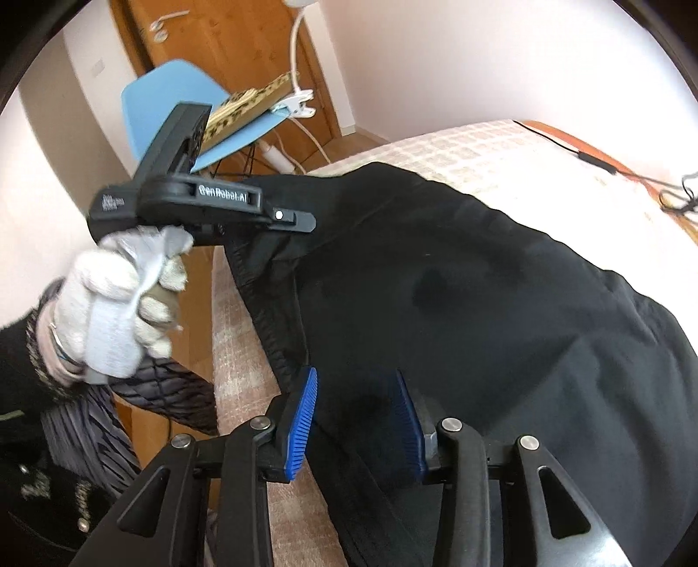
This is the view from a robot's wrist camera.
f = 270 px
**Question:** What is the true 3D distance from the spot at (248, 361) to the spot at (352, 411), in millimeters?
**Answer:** Looks like 85mm.

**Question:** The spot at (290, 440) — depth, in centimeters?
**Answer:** Roughly 7.0cm from the viewpoint.

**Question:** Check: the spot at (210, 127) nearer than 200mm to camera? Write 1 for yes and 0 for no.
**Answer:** 0

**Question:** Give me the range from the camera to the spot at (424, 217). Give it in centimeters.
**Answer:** That's 21.1cm.

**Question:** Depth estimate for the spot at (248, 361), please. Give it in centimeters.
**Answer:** It's roughly 17.4cm from the lens.

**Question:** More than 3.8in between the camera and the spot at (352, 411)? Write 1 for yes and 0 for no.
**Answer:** 1

